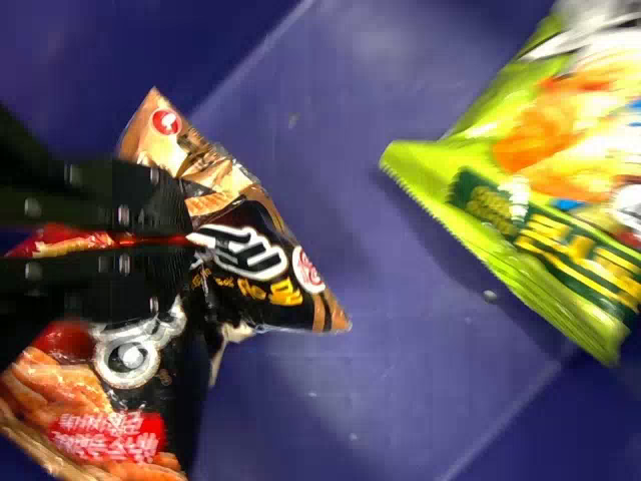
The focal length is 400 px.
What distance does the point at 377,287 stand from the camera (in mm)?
252

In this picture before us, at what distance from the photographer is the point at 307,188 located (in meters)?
0.261

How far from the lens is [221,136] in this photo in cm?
27.0

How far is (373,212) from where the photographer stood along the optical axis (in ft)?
0.840

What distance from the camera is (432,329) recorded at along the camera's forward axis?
0.807 feet

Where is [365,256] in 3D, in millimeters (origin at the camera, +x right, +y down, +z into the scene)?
(26, 12, 254)

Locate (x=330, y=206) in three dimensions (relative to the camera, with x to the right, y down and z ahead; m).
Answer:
(0.003, -0.020, 0.259)

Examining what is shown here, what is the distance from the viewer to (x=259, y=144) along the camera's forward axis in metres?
0.267

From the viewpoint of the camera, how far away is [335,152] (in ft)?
0.857

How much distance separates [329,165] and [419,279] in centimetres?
9.4

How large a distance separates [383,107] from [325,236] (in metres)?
0.094

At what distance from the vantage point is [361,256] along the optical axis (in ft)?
0.836

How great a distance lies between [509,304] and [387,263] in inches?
3.09
